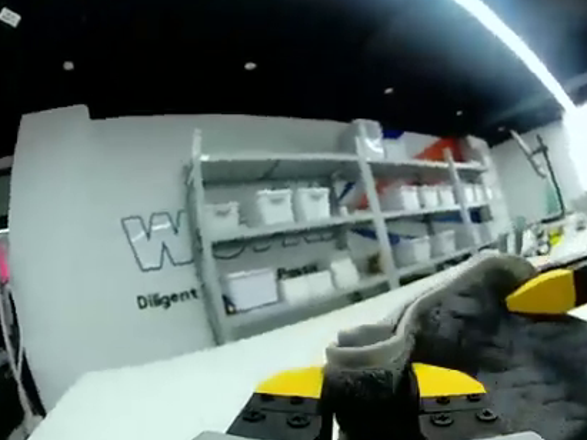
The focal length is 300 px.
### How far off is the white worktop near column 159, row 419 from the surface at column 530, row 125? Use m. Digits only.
6.57

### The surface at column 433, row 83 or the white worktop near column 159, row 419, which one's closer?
white worktop near column 159, row 419

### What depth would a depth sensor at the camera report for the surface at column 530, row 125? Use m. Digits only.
4.36

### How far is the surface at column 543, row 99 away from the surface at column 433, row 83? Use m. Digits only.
2.45

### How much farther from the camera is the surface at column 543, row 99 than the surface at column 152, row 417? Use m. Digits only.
3.15

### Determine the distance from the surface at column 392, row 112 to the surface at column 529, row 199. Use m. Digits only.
3.09

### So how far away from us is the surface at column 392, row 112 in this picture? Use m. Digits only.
3.73

